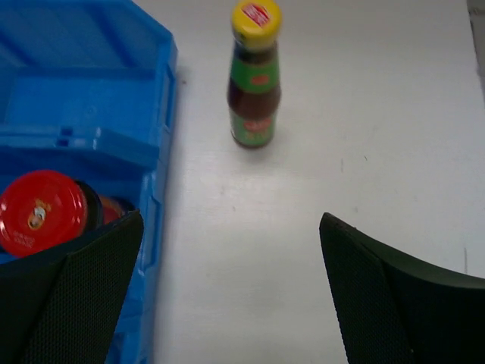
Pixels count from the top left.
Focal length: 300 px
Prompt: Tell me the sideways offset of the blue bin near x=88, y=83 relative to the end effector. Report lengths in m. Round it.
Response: 0.20 m left

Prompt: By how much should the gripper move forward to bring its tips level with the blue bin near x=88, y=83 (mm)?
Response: 270 mm

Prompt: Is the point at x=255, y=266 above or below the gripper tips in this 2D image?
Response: below

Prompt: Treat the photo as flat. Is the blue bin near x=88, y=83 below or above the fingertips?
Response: above

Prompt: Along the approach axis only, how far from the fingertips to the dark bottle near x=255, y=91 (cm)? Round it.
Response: 14 cm

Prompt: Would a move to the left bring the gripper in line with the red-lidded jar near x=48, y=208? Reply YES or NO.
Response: YES

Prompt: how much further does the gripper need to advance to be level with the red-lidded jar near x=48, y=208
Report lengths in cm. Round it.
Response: 4 cm

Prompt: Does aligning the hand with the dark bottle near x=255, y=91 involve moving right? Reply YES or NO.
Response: YES

